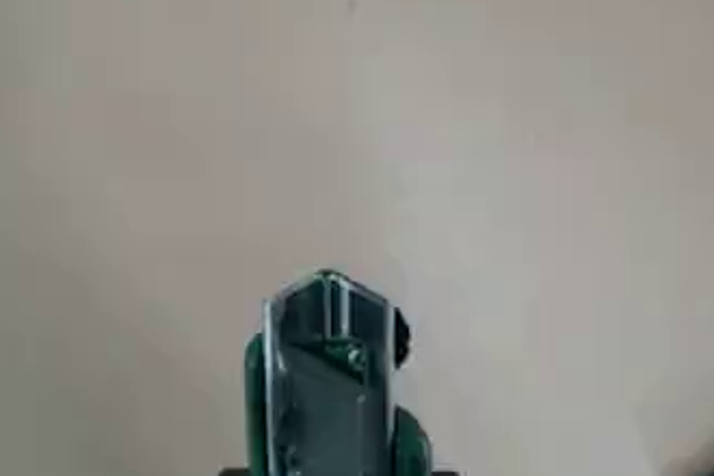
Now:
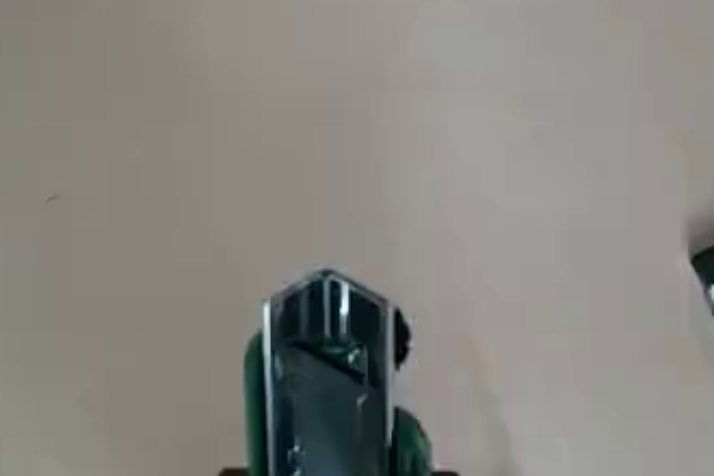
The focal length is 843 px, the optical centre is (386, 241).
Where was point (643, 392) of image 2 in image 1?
out of view
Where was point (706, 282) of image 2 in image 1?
out of view
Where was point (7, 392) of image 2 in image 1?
out of view
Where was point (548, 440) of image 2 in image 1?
out of view
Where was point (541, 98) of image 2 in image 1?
[503, 426]
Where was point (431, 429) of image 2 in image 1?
out of view
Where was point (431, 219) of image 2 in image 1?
out of view
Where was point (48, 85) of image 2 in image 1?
out of view
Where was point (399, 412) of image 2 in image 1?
on the gripper
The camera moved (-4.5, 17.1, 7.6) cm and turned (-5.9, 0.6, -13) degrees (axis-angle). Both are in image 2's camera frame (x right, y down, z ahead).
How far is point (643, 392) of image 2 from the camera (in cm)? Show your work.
Match in image 1: out of view, so can't triangulate
Depth by eye ≈ 66.2 cm
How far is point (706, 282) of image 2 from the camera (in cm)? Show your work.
Match in image 1: out of view, so can't triangulate
Depth by eye ≈ 58.4 cm
